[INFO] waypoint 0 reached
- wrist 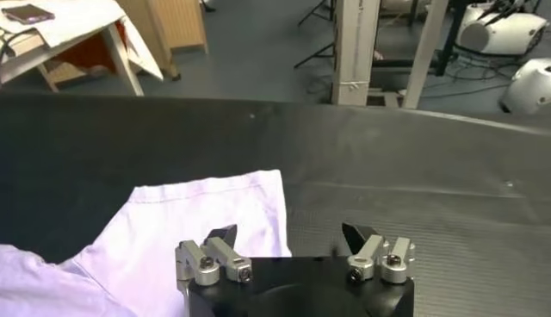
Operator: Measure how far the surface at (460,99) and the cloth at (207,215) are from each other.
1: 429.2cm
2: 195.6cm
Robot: 2
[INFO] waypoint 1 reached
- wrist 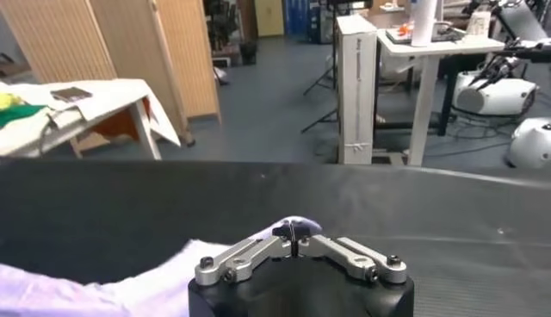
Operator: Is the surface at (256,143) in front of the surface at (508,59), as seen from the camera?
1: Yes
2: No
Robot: 2
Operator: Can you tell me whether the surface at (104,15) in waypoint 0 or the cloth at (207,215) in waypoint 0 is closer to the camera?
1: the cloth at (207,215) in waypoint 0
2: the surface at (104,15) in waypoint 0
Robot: 1
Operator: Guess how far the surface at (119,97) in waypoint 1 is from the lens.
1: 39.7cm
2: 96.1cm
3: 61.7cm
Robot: 2
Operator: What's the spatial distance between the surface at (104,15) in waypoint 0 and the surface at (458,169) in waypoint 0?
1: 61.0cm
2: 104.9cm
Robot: 2
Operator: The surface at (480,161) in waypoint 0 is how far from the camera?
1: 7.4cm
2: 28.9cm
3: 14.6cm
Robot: 2
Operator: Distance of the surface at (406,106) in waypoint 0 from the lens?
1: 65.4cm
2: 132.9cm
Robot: 2
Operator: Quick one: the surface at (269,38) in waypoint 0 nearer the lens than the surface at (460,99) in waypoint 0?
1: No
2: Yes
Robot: 1
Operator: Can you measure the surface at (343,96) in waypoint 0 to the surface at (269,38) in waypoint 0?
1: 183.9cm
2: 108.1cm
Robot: 1
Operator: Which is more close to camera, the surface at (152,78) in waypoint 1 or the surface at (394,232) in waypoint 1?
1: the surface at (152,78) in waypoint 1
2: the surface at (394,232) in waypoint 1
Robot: 2
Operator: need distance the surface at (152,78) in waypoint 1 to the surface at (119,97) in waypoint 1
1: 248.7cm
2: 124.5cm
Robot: 2
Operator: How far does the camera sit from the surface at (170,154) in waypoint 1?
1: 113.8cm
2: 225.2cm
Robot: 2
